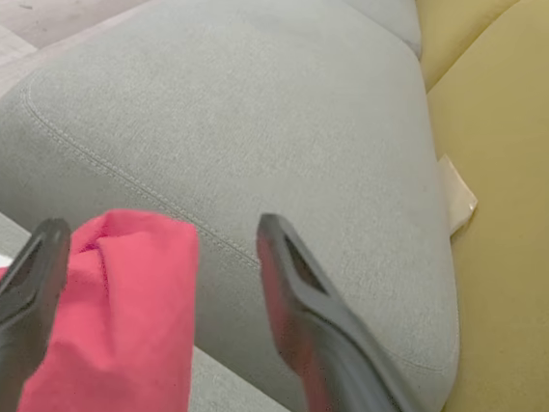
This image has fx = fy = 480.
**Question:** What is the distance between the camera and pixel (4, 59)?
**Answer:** about 961 millimeters

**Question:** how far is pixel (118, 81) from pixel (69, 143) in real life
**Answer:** about 103 millimeters

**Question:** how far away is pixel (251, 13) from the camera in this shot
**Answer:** about 833 millimeters

